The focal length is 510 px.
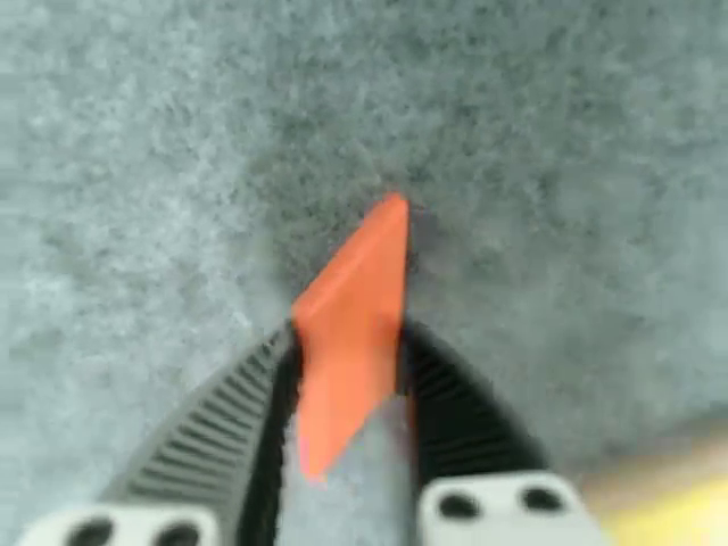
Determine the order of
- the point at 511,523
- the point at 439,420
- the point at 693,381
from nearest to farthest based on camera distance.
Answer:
the point at 511,523 < the point at 439,420 < the point at 693,381

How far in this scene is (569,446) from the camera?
5.59 inches

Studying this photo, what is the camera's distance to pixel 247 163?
0.11 metres

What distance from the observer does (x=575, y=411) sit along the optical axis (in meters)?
0.14

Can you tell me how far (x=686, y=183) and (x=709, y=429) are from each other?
0.239 feet

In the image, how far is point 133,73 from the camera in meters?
0.10

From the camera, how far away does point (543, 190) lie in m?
0.11

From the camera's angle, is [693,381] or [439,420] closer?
[439,420]

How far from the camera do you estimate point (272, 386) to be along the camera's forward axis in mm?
100

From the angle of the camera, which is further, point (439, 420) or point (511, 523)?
point (439, 420)

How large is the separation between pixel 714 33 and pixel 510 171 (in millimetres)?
46

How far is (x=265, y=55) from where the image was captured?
98 mm

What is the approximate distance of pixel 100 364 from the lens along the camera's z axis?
0.409 ft

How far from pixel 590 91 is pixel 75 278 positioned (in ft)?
0.38

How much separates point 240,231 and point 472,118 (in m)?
0.06

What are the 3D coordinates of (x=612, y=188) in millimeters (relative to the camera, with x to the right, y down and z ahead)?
(55, -19, 113)

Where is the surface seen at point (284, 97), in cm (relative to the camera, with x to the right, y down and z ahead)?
(-1.5, -3.5, 10.2)

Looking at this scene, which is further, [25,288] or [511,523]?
[25,288]

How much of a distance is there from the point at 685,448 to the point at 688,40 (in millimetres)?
107

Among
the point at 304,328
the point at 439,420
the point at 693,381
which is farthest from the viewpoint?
the point at 693,381

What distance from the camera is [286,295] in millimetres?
120

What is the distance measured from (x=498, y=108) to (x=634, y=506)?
4.50 inches

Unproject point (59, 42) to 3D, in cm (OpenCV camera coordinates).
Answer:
(-5.6, -4.3, 9.6)
